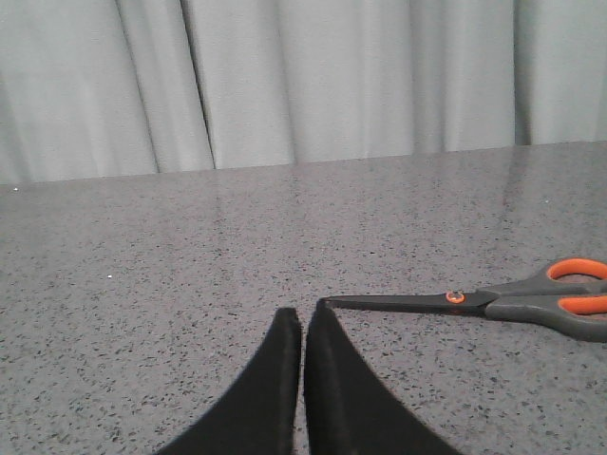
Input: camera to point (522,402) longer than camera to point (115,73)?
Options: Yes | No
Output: No
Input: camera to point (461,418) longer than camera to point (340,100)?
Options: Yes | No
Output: No
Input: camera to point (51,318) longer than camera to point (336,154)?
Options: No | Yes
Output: No
